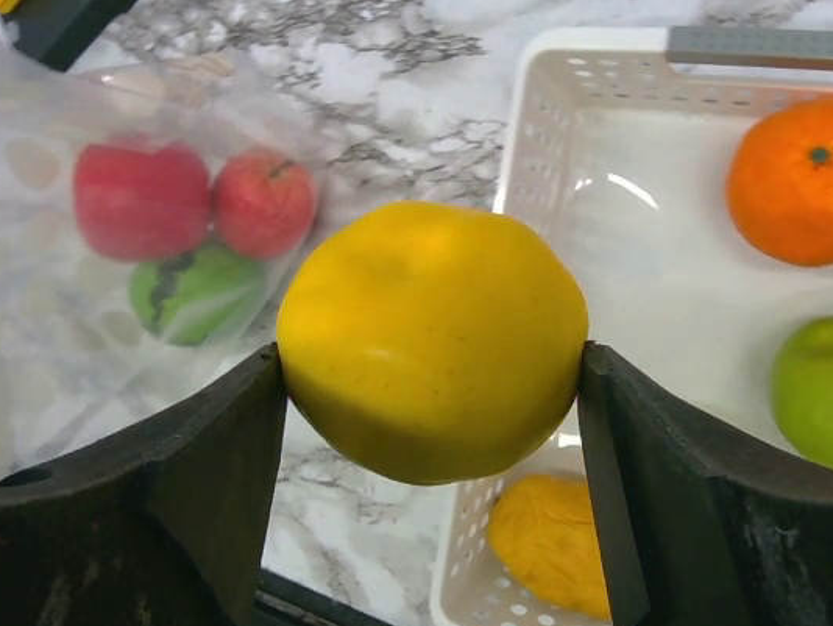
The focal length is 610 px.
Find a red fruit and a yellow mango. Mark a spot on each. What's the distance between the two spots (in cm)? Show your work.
Red fruit: at (264, 192), depth ≈ 37.2 cm
Yellow mango: at (434, 322), depth ≈ 12.3 cm
Offset across the image ≈ 13.2 cm
Depth offset = 37.2 - 12.3 = 24.9 cm
Straight-line distance = √(offset across the image² + depth offset²) = √(13.2² + 24.9²) = 28.2 cm
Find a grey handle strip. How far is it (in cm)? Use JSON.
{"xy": [729, 47], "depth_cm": 24.7}
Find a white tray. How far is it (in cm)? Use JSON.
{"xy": [627, 127], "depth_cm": 34.1}
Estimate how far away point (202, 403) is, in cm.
10.3
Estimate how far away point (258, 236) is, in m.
0.375
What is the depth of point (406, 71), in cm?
39.7
